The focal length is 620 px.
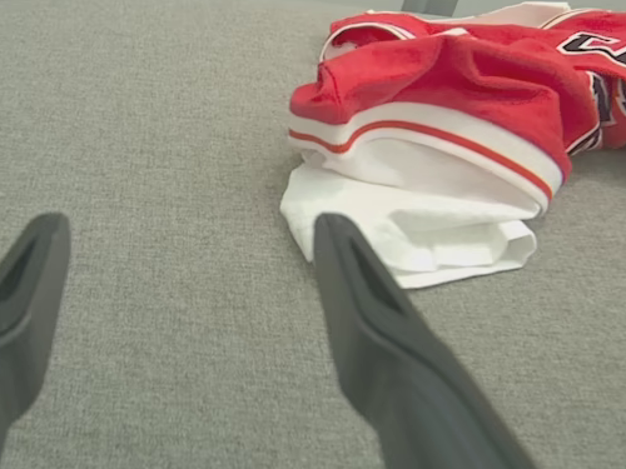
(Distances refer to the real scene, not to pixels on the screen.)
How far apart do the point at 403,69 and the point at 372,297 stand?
177 mm

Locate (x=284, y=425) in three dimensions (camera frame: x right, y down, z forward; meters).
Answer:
(-0.010, 0.063, 0.206)

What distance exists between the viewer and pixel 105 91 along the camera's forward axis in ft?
1.03

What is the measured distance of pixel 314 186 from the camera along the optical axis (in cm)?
26.1

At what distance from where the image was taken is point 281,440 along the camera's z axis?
0.20m

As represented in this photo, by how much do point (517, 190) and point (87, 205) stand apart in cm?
17.9

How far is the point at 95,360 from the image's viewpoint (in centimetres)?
20.1

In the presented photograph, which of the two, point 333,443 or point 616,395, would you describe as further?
point 616,395

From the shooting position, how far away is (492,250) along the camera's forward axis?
27.5 centimetres

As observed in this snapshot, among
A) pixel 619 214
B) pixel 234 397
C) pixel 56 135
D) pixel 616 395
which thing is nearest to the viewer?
pixel 234 397

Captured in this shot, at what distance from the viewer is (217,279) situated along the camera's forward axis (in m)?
0.24

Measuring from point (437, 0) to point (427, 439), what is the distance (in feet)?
2.84

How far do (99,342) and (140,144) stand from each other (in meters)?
0.11

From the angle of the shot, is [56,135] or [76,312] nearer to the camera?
[76,312]

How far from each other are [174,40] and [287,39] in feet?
0.26

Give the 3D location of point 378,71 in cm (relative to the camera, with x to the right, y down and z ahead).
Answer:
(2.5, -6.3, 24.5)

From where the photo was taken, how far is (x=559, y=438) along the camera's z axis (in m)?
0.23

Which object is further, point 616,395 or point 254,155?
point 254,155

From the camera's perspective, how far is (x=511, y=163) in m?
0.27

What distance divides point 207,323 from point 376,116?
109 millimetres

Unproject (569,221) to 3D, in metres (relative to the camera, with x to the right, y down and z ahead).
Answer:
(0.115, -0.006, 0.312)

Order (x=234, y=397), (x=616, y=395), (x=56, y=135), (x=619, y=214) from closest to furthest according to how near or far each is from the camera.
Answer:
(x=234, y=397)
(x=616, y=395)
(x=56, y=135)
(x=619, y=214)

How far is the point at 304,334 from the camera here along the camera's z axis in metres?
0.23
